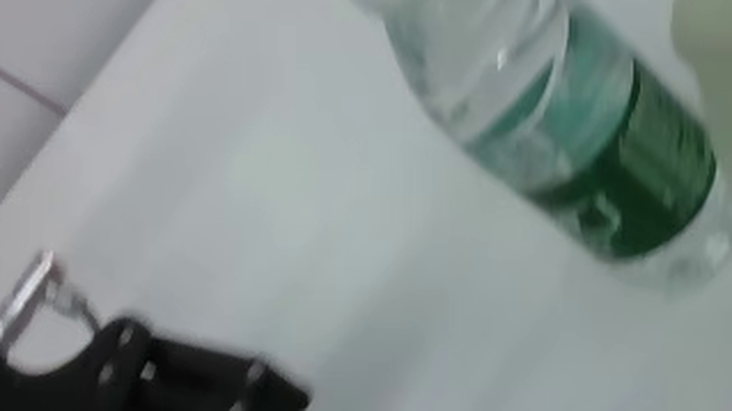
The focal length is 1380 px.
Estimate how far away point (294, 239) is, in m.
0.64
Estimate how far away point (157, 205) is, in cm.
71.9
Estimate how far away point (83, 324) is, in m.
0.70
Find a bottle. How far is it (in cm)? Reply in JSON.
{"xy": [549, 102], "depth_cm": 41.0}
